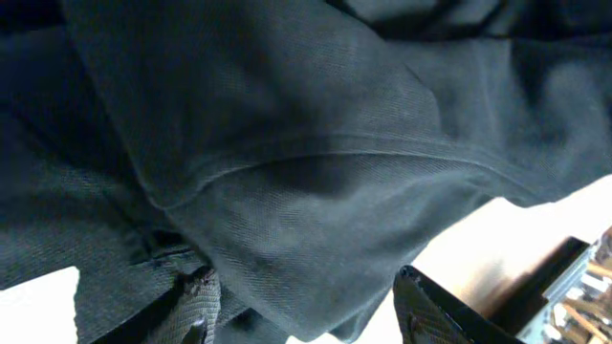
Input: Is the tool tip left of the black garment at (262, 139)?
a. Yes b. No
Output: b
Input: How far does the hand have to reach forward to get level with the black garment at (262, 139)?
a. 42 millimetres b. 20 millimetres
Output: b
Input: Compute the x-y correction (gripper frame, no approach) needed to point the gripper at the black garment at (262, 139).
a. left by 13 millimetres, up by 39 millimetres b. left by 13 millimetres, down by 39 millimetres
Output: a
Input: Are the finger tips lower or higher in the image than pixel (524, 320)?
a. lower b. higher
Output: b
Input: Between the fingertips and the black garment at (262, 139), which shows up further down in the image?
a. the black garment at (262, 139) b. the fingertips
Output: b
